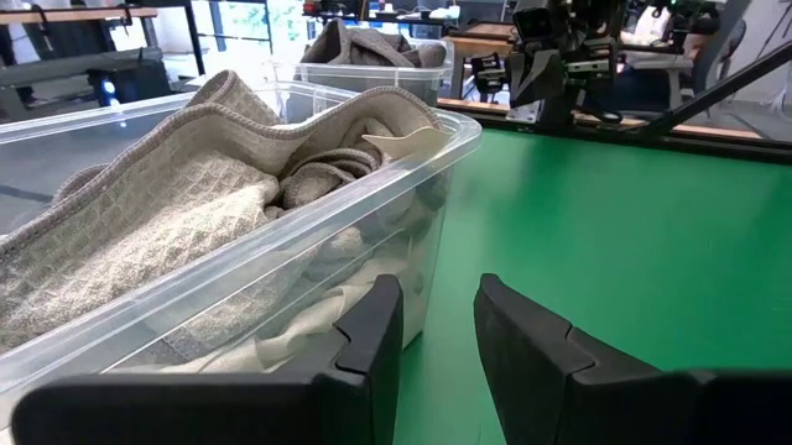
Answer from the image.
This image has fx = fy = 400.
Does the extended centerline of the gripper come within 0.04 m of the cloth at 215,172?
no
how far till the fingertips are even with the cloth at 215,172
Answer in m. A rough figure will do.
around 0.09 m
